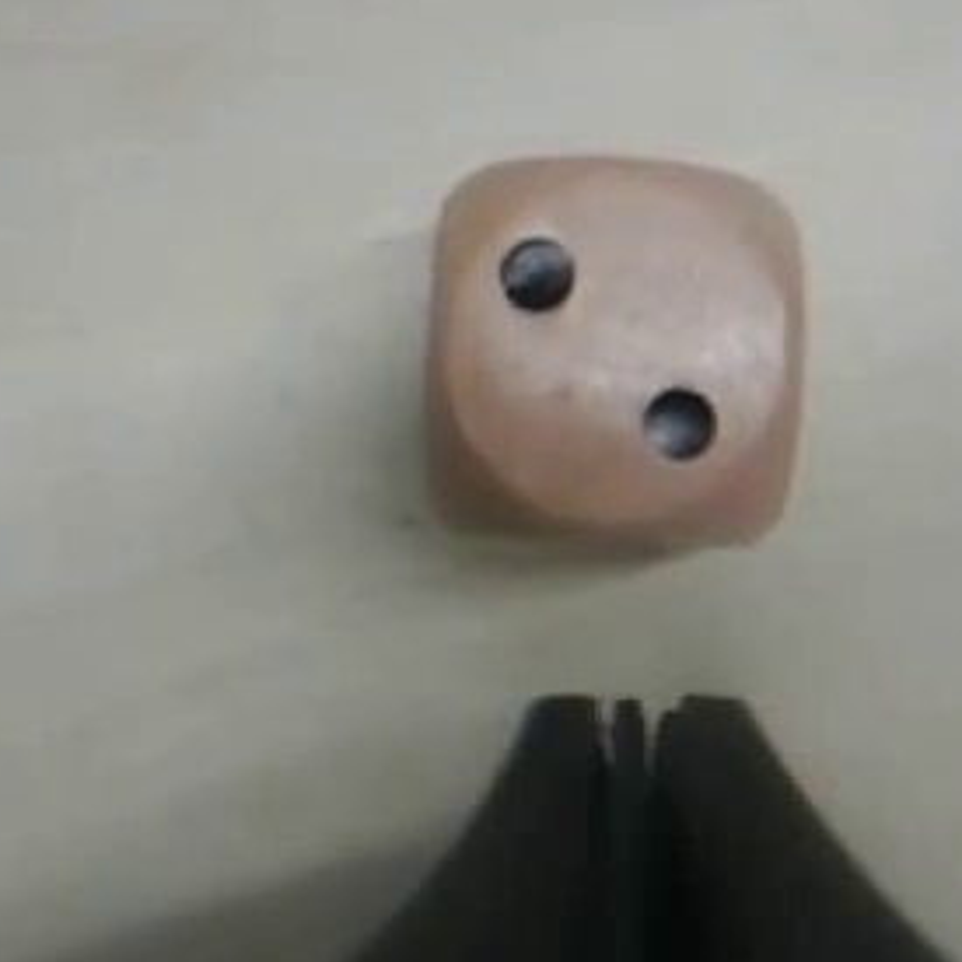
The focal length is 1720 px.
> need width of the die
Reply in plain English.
Best guess: 3 cm.
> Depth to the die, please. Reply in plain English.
It's 13 cm away.
